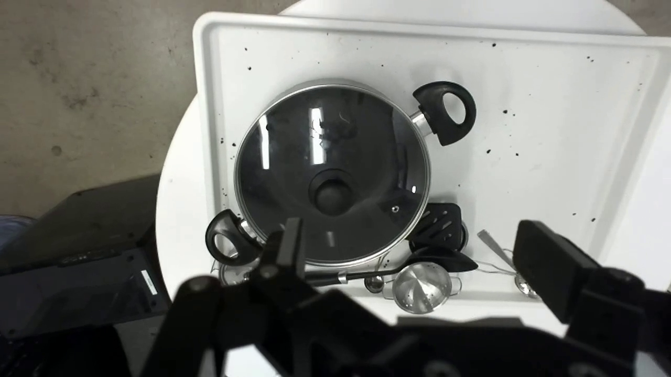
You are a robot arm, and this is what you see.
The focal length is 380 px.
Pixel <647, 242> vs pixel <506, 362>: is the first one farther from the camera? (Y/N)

Y.

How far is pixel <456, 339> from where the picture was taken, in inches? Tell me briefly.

Maybe 3.6 inches.

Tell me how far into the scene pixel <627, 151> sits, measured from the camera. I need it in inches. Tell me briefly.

23.4 inches.

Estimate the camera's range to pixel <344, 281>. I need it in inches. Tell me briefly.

Estimated at 26.0 inches.

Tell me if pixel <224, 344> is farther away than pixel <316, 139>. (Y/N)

N.

